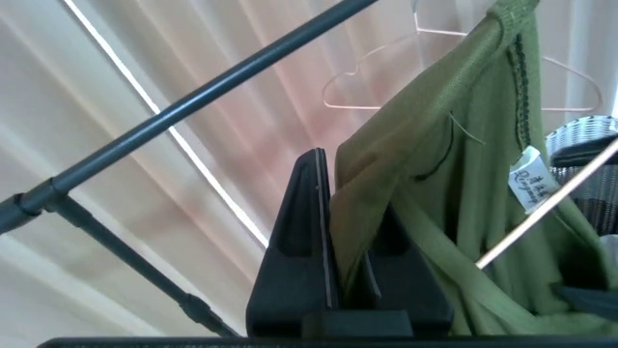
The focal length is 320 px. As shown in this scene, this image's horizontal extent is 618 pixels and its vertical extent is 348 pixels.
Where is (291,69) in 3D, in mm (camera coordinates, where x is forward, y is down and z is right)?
(680, -221, -31)

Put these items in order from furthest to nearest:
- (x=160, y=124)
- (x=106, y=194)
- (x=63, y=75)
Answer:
(x=106, y=194)
(x=63, y=75)
(x=160, y=124)

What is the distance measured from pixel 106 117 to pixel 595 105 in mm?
1520

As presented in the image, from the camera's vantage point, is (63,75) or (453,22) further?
(453,22)

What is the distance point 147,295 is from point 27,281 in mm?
261

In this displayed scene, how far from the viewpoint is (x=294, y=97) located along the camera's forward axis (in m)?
0.714

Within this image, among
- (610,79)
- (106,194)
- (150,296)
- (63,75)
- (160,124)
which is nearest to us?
(160,124)

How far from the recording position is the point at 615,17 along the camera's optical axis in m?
0.942

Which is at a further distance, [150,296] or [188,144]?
[150,296]

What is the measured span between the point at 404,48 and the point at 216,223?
0.632m

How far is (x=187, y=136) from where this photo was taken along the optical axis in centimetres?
66.0

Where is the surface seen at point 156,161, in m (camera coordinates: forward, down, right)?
(0.661, -0.020, -0.314)

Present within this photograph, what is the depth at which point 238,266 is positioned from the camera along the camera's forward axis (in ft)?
2.937

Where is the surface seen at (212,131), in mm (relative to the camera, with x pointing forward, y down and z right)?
(682, -86, -201)

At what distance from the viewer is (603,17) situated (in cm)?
93.3

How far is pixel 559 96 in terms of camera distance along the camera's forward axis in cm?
103.1

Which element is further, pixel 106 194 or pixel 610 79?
pixel 610 79

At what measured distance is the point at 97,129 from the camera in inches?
24.26

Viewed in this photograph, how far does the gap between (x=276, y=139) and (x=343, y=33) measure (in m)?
0.278

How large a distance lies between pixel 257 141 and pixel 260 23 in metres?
0.248

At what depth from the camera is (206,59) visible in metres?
0.614

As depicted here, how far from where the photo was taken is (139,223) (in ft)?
2.367

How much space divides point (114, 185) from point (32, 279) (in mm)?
325
